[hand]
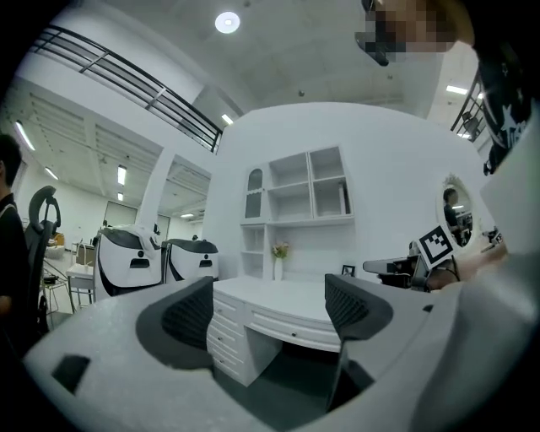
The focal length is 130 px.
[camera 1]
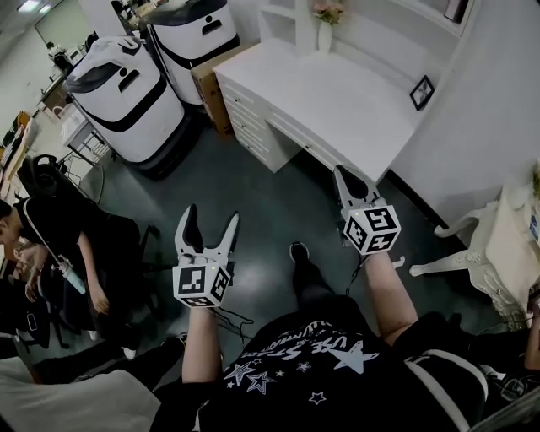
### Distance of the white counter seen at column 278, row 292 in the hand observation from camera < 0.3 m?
no

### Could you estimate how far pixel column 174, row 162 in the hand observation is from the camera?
2.15 m

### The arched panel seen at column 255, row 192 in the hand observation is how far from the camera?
1.23 m

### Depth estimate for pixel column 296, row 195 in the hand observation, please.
1.28 m

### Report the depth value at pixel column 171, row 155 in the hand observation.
1.58 m

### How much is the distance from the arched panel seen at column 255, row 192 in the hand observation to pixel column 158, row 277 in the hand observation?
1.19 m

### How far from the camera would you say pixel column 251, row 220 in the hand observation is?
1.17 m

